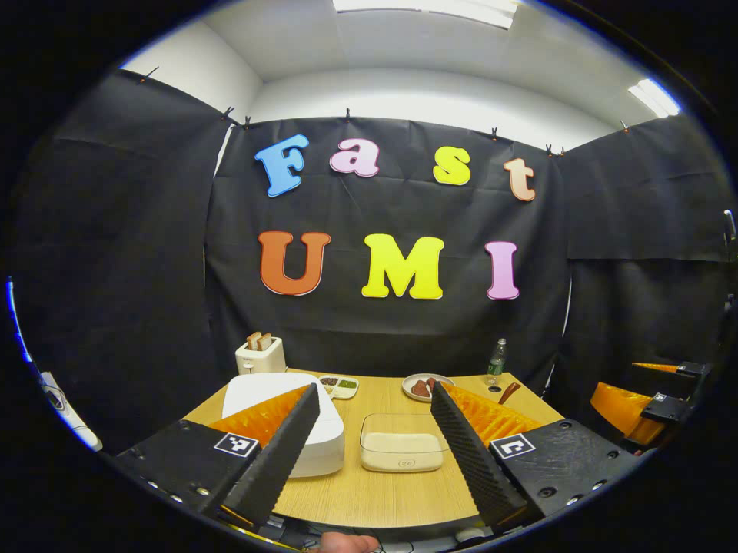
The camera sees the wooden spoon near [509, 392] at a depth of 0.452 meters.
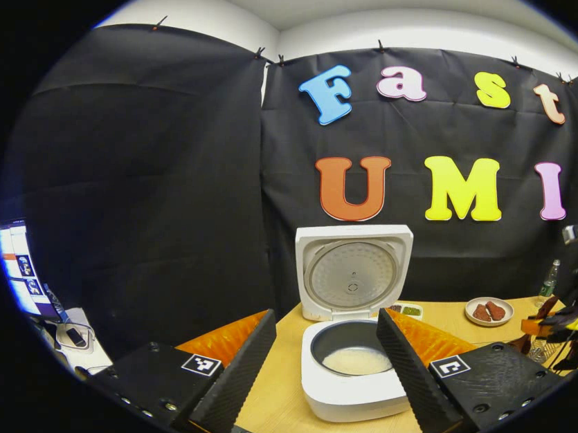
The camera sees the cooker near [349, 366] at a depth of 0.358 meters.
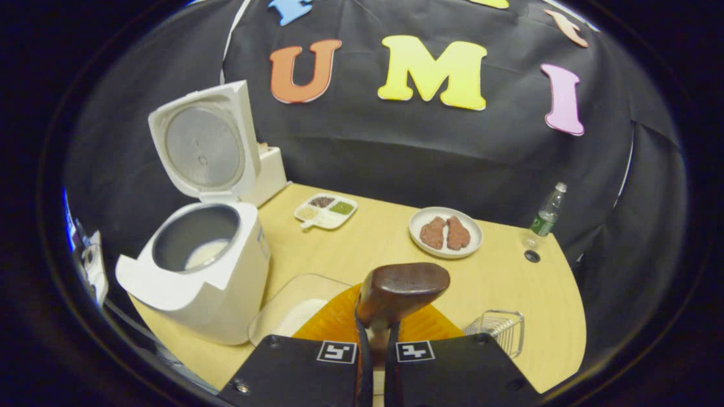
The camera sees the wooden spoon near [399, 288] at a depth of 0.066 meters.
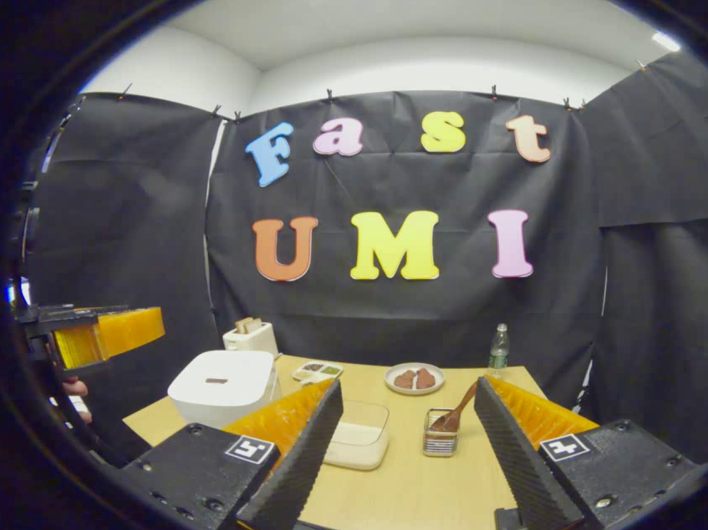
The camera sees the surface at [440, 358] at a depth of 0.986 meters.
